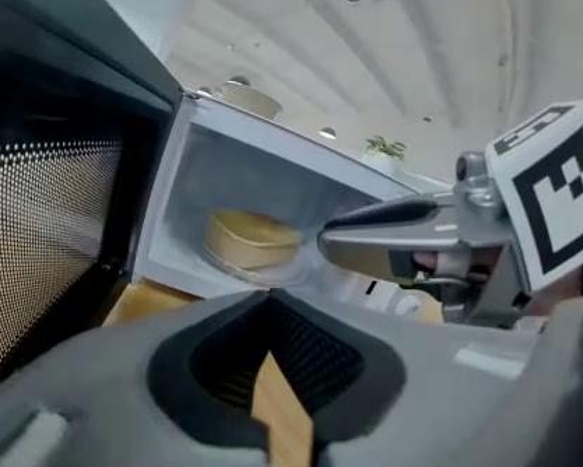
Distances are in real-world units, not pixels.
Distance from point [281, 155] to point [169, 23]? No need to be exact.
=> Approximately 3.1 m.
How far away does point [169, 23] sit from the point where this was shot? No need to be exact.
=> Approximately 1.5 m.
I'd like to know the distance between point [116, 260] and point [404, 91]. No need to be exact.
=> Approximately 5.6 m.
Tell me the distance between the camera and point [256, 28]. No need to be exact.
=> Approximately 2.9 m.
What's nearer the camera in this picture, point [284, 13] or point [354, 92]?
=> Point [284, 13].
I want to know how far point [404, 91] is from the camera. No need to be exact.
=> Approximately 3.8 m.
